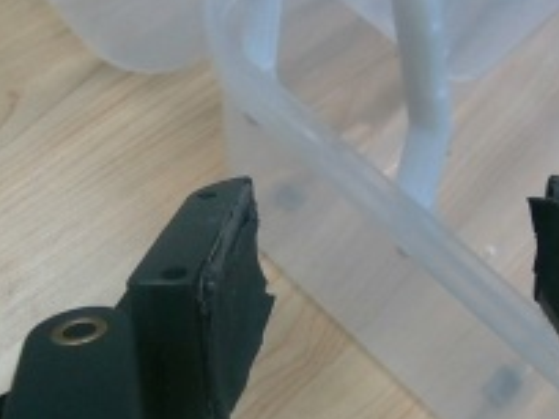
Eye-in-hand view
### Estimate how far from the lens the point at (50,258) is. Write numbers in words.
twenty-four centimetres

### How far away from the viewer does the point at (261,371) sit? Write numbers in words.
twenty-two centimetres

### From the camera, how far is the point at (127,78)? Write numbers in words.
twenty-eight centimetres

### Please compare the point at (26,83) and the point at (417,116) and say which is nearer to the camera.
the point at (417,116)

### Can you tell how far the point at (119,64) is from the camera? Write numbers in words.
twenty-nine centimetres

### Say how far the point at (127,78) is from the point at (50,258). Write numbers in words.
nine centimetres

